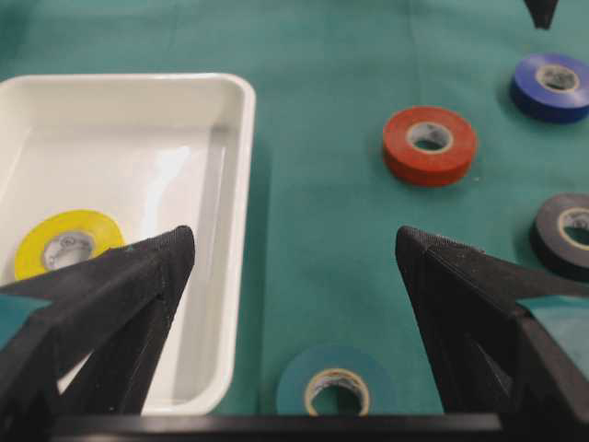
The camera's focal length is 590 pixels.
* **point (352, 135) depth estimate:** 51.2 centimetres
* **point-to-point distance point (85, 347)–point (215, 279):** 31.0 centimetres
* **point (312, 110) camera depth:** 53.4 centimetres
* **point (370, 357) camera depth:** 36.8 centimetres
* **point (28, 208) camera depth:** 46.8 centimetres
